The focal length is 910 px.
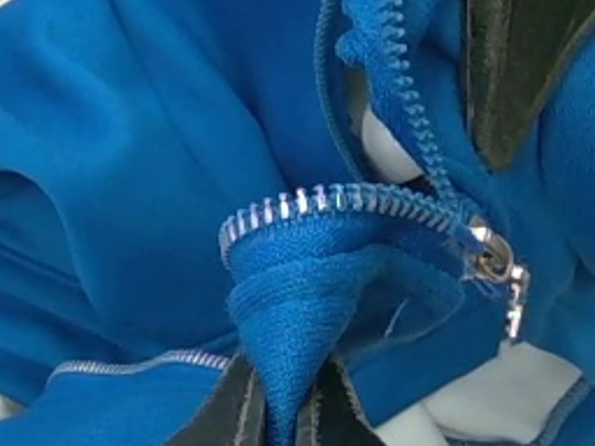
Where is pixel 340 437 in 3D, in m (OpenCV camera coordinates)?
(0.005, 0.025, 0.103)

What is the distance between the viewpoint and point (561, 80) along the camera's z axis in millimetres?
179

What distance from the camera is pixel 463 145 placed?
0.163 m

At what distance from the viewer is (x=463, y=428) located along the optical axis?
0.401m

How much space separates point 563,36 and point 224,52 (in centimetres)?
24.6

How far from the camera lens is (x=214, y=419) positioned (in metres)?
0.111

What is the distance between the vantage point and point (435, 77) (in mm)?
160

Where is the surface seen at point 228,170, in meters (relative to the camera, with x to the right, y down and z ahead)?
(-0.028, -0.022, 0.387)

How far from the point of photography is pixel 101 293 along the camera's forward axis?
35.5 cm

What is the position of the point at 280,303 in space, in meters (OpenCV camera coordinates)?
(-0.002, 0.011, 0.122)

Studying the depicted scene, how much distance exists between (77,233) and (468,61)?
214 millimetres

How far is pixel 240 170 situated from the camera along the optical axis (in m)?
0.392

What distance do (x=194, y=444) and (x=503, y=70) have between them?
0.305 ft

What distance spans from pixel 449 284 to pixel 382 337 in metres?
0.014

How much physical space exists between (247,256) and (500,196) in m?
0.070

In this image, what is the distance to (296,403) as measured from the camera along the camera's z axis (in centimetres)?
11.9

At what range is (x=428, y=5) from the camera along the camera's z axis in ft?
0.507
